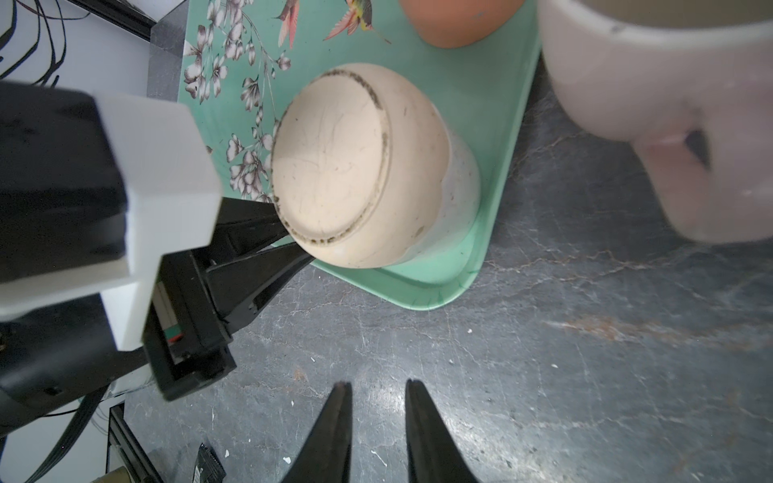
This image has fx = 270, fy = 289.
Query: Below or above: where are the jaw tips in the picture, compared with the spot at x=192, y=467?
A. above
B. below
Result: A.
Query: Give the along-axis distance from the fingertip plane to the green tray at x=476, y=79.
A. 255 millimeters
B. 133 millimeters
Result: B.
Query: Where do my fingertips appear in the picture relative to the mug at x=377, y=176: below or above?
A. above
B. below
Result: B.
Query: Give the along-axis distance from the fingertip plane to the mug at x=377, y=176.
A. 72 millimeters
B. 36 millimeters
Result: B.
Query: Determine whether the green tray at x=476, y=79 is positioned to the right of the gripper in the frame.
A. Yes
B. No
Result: A.
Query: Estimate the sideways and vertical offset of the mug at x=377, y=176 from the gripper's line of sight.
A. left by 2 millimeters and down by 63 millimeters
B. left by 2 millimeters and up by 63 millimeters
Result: B.
